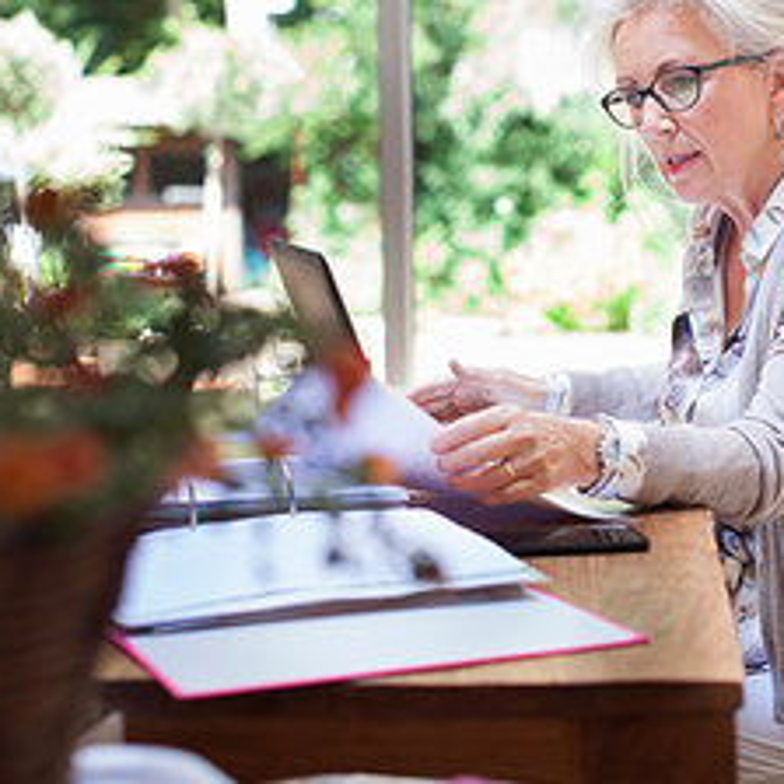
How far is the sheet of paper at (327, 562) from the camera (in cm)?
129.6
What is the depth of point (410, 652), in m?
1.141
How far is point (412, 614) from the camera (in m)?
1.203
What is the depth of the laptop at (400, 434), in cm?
162.6
